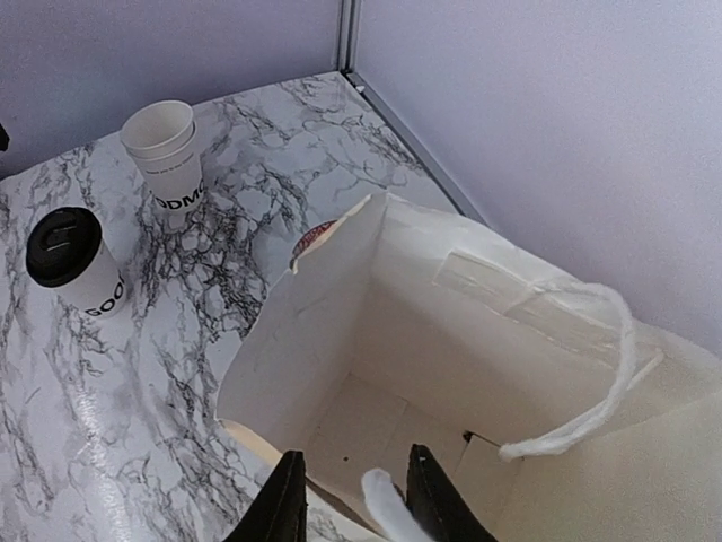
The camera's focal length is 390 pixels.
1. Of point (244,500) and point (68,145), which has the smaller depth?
point (244,500)
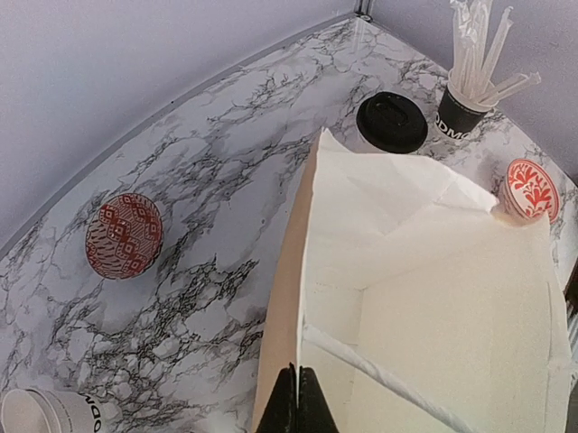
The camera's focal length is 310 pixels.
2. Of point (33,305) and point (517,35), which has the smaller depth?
point (33,305)
